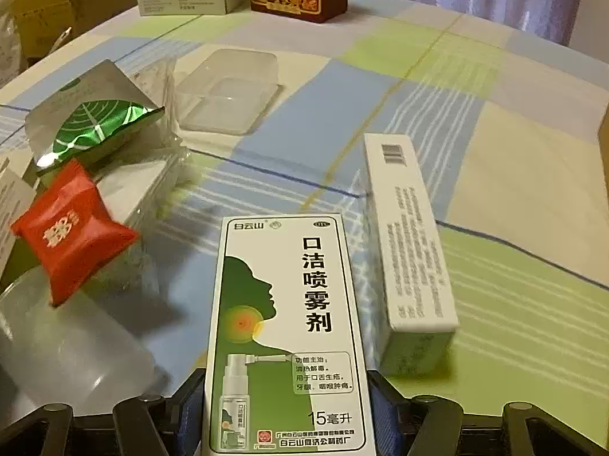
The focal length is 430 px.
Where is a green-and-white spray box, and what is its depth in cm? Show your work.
Location: (289, 322)
Endpoints: (207, 350), (362, 348)
Apparent size = sqrt((362 - 207)^2 + (350 - 348)^2) = 155 px
Actual size ≈ 4.8 cm
Distance from the camera = focal length * actual size / apparent size = 430 * 4.8 / 155 = 13.3 cm
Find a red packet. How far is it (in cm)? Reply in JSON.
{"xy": [71, 236], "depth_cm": 16.3}
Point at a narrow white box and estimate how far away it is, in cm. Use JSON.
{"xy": [406, 248], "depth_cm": 16.9}
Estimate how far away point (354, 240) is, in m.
0.22
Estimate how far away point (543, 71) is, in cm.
37.5
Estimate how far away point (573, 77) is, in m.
0.37
